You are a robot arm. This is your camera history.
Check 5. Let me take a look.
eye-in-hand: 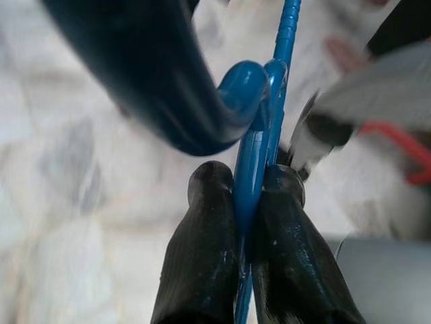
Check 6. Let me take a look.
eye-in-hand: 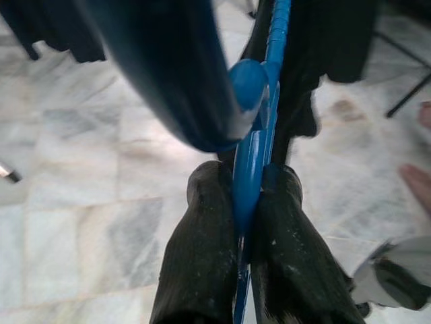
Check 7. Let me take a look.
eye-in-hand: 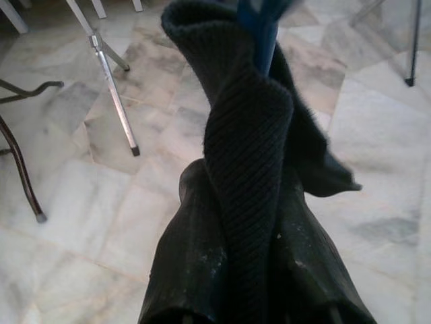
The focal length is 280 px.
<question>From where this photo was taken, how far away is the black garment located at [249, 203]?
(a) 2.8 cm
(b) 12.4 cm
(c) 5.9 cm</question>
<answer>c</answer>
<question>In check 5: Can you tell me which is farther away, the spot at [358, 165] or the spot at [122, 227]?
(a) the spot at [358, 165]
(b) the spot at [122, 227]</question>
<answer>a</answer>
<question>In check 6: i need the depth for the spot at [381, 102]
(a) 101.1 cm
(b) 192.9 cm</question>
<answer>a</answer>
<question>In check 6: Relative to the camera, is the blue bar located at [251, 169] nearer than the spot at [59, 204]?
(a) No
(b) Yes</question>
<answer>b</answer>
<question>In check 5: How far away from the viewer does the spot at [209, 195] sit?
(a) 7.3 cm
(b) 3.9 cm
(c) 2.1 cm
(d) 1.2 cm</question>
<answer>a</answer>
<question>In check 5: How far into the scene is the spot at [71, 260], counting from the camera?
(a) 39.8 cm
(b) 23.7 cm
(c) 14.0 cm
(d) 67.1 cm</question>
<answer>d</answer>
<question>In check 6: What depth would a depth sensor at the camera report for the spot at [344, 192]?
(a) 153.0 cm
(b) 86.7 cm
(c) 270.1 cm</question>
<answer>b</answer>
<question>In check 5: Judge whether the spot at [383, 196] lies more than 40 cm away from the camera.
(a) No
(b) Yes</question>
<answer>b</answer>
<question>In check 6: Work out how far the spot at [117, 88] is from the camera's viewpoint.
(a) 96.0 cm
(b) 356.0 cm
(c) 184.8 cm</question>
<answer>a</answer>
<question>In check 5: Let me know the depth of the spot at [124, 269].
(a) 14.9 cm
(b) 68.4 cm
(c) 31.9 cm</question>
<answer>b</answer>
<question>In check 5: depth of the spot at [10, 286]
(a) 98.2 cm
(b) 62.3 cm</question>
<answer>b</answer>
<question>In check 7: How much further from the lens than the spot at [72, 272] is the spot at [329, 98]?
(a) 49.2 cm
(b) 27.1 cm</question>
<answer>b</answer>
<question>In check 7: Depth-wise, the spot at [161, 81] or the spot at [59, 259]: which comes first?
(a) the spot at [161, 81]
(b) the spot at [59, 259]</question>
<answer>b</answer>
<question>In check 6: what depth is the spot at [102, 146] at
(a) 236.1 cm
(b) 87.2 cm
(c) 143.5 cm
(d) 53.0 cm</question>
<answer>b</answer>
